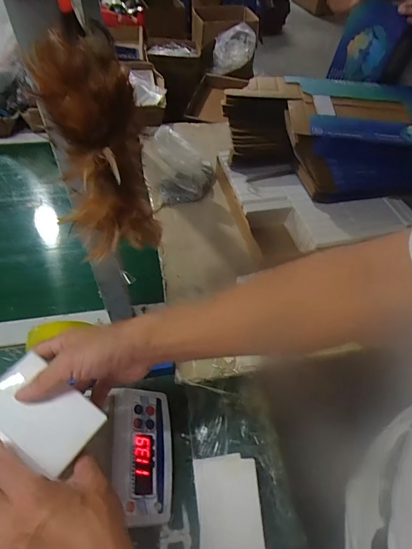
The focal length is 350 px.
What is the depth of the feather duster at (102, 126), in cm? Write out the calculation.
Endpoints: (63, 25), (114, 249)
Real size: about 22.4 cm
Size in pixels = sqrt((114 - 63)^2 + (249 - 25)^2) = 230 px
Distance = focal length * real size / size in pixels = 350 * 22.4 / 230 = 34.1 cm
